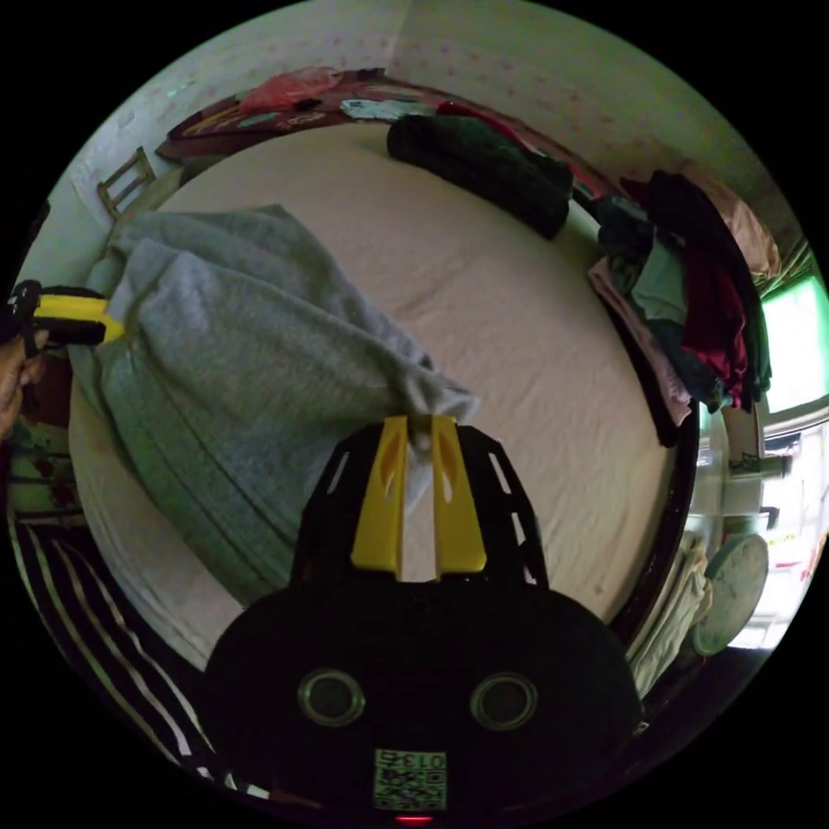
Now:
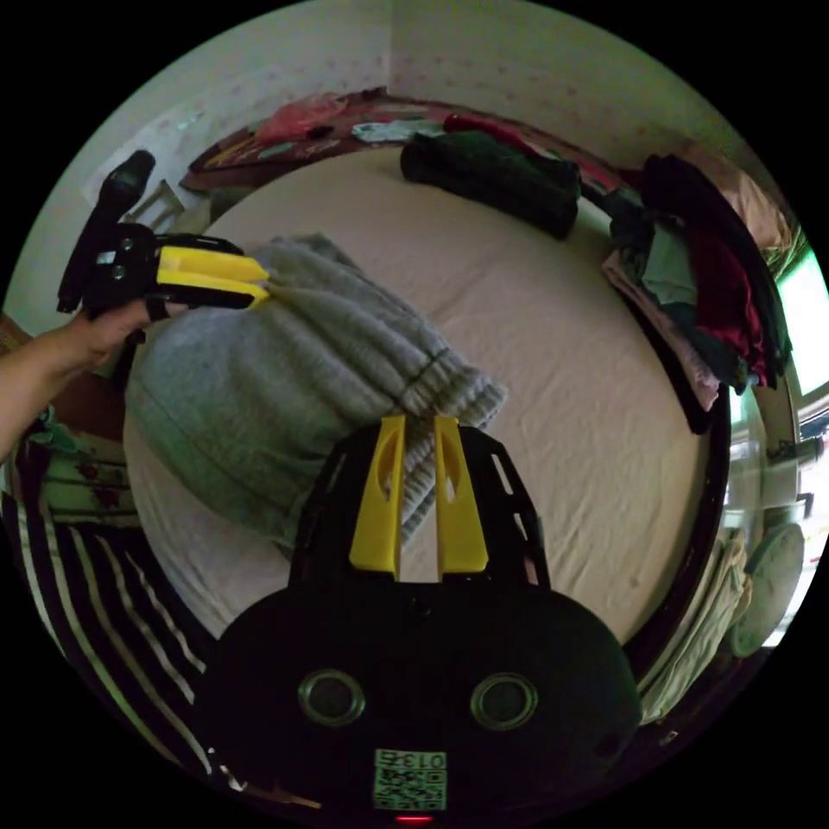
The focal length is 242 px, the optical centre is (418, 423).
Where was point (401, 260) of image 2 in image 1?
[376, 243]
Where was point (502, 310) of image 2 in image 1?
[482, 309]
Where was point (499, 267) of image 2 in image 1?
[483, 261]
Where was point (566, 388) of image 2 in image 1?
[544, 399]
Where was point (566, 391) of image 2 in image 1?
[544, 402]
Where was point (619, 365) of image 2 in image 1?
[597, 377]
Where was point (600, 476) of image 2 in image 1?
[572, 491]
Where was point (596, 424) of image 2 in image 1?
[571, 438]
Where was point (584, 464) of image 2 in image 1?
[557, 479]
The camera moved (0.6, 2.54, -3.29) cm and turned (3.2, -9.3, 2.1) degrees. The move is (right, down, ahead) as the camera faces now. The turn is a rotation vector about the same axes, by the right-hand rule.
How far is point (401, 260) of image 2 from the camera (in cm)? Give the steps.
In image 1: (376, 243)
Lens distortion: too large to triangulate
Depth by eye ≈ 33.4 cm
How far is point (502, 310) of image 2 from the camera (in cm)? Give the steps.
In image 1: (482, 309)
Lens distortion: too large to triangulate
Depth by eye ≈ 32.4 cm
